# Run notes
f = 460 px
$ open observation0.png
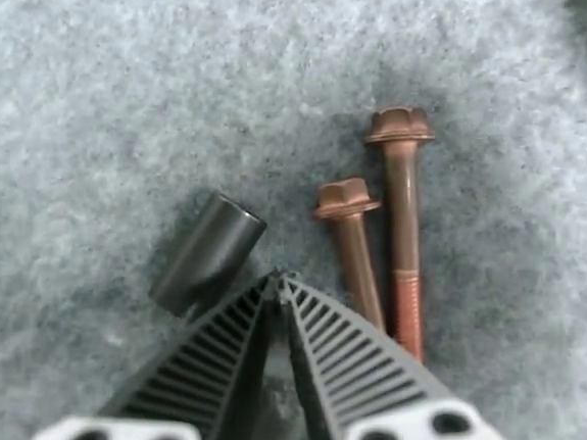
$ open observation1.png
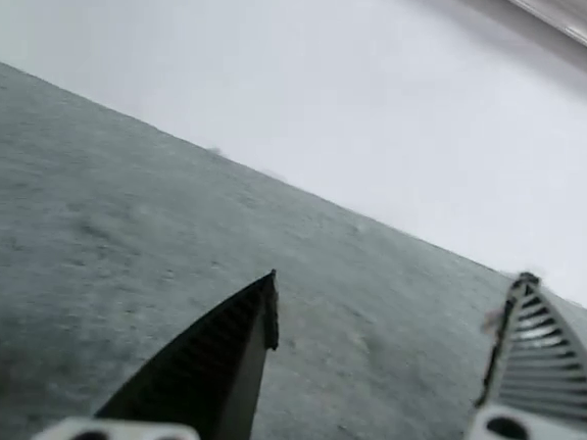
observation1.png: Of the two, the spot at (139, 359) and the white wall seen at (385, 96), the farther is the white wall seen at (385, 96).
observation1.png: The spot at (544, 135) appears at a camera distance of 17 inches.
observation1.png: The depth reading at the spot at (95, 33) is 16 inches.
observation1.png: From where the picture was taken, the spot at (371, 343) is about 13 inches away.
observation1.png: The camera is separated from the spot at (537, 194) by 19 inches.
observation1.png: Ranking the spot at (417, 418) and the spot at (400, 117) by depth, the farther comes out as the spot at (400, 117).
